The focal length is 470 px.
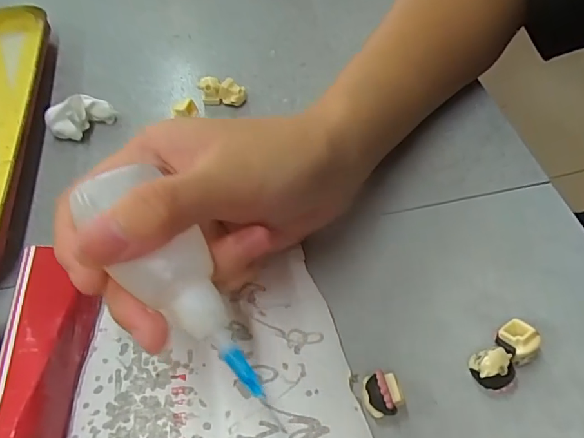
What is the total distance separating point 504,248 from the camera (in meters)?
0.231

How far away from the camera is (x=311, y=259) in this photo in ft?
0.741

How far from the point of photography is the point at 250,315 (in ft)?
0.695

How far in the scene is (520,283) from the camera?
0.721 ft

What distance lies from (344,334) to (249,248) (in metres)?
0.063

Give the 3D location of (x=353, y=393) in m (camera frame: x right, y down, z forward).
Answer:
(0.025, 0.071, 0.191)

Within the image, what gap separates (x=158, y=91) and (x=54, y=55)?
9.2 centimetres

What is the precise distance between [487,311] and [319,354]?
0.079 meters

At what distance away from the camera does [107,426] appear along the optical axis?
18.5cm

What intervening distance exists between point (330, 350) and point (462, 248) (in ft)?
0.281

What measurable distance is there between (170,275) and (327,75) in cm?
20.2

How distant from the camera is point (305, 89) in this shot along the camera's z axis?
0.304 metres

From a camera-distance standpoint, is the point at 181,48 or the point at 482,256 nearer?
the point at 482,256

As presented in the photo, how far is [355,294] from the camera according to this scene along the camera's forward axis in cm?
21.9

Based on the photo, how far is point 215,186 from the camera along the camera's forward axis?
0.161 metres

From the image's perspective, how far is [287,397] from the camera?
190 millimetres

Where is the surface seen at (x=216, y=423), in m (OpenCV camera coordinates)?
(-0.030, 0.080, 0.185)

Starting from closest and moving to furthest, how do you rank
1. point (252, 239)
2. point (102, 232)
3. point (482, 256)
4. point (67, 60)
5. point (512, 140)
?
point (102, 232) → point (252, 239) → point (482, 256) → point (512, 140) → point (67, 60)

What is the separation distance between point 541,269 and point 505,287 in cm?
2.1

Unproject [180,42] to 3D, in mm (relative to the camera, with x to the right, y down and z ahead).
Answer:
(-81, -128, 343)

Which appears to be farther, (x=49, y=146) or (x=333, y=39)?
(x=333, y=39)

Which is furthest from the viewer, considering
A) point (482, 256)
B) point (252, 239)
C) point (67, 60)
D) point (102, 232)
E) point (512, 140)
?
point (67, 60)

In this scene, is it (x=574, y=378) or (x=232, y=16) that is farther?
(x=232, y=16)
